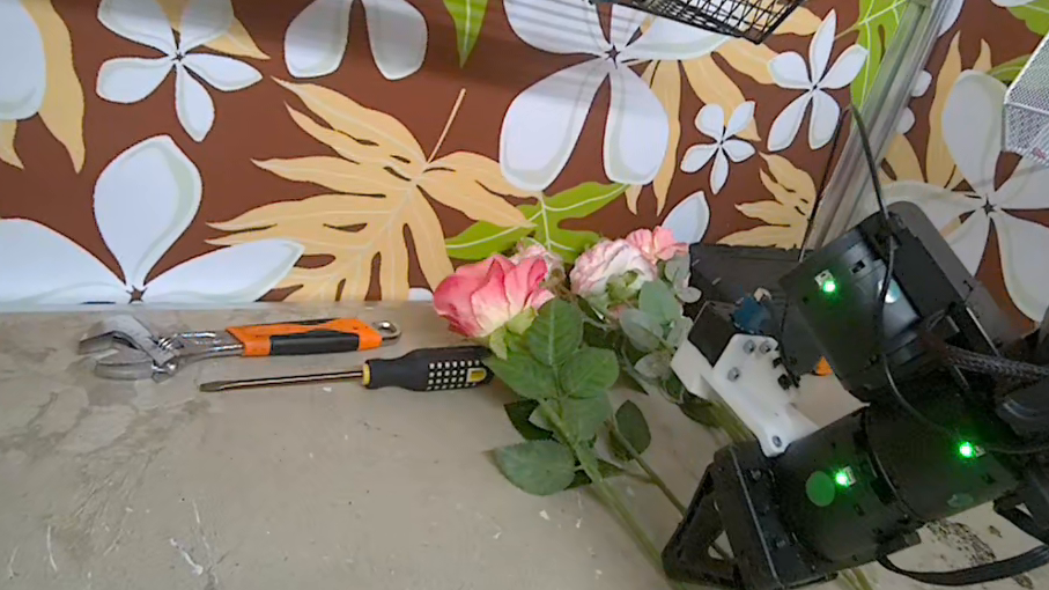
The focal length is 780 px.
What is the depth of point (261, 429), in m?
0.462
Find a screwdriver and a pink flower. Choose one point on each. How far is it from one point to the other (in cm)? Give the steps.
Screwdriver: pixel (444, 367), depth ≈ 54.0 cm
Pink flower: pixel (490, 300), depth ≈ 56.8 cm
Gap in the image plane ≈ 5.1 cm
Depth gap = 56.8 - 54.0 = 2.8 cm
Straight-line distance = √(gap in the image plane² + depth gap²) = √(5.1² + 2.8²) = 5.8 cm
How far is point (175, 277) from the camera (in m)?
0.571
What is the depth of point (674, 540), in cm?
44.9
